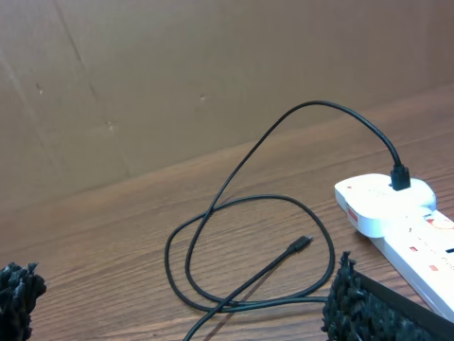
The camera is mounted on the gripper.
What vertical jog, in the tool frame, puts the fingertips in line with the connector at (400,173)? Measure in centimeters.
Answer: down: 4.7 centimeters
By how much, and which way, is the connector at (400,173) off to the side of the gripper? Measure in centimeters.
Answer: right: 19.4 centimeters
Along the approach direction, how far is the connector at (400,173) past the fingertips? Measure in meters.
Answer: around 0.179 meters
